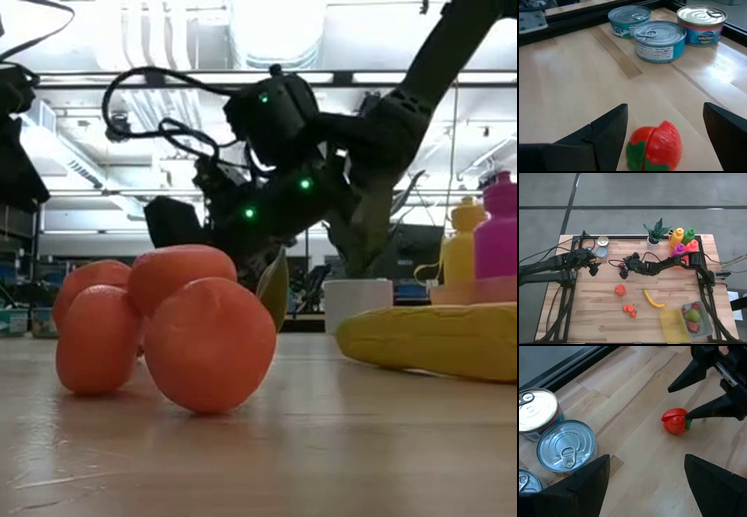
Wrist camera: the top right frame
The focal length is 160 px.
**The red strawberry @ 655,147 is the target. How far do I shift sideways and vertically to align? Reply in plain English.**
Approximately 1 centimetre left and 3 centimetres down.

